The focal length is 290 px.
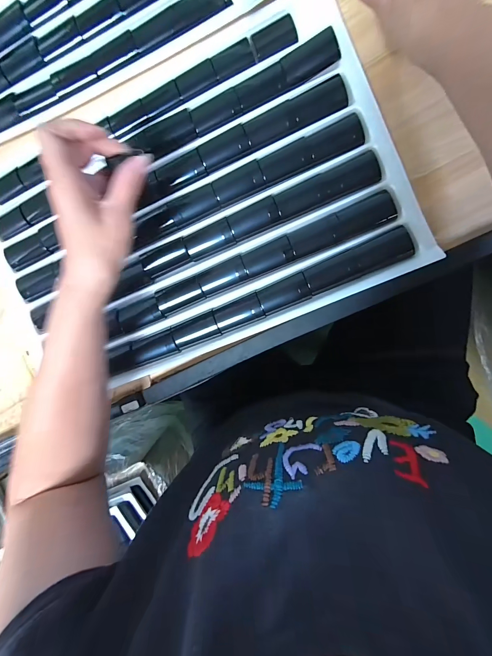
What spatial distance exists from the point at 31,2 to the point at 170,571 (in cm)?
62.9

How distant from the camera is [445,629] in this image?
5.94 inches

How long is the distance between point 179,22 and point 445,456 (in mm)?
511

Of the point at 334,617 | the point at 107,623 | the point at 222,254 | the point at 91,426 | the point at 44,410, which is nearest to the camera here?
the point at 334,617

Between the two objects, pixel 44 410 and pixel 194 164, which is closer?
pixel 44 410

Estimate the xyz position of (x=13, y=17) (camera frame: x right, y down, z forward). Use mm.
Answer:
(-293, -392, 323)

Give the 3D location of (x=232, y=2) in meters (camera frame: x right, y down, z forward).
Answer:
(-0.014, -0.350, 0.282)

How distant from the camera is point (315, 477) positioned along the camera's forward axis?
23.6cm

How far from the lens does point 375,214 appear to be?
31.3cm

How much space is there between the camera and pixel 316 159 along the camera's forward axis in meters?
0.311

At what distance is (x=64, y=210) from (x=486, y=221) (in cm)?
39.2

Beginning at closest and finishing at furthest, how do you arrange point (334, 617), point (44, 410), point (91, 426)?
point (334, 617) < point (44, 410) < point (91, 426)

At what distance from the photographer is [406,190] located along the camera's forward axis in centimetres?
30.2

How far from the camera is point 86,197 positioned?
222 millimetres

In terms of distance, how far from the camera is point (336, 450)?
0.807 feet

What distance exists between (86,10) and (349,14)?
313 millimetres

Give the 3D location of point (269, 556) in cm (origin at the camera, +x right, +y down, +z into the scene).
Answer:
(1.5, 14.8, 20.3)

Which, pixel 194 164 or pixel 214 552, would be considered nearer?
pixel 214 552

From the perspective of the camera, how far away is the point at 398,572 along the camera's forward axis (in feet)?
0.568

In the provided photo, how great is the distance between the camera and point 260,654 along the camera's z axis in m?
0.169

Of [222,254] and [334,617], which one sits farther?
[222,254]

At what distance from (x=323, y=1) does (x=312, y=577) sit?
51.5 cm

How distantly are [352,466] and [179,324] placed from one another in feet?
0.767
